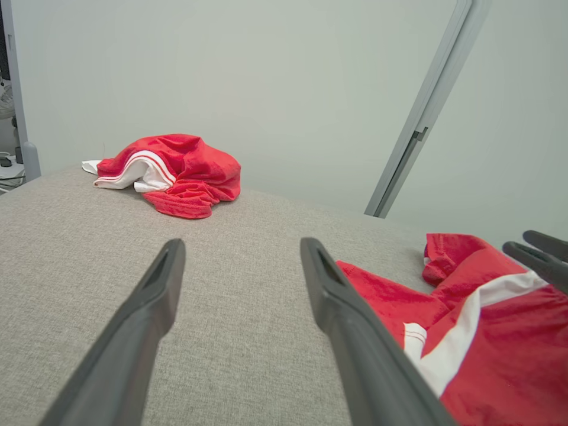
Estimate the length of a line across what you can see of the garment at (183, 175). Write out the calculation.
Actual size ≈ 20.9 cm
Opposite edges: (101, 160), (239, 186)
Size in pixels = √((239 - 101)² + (186 - 160)²) = 140 px
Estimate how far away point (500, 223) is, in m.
0.808
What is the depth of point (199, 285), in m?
0.268
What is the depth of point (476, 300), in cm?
24.7
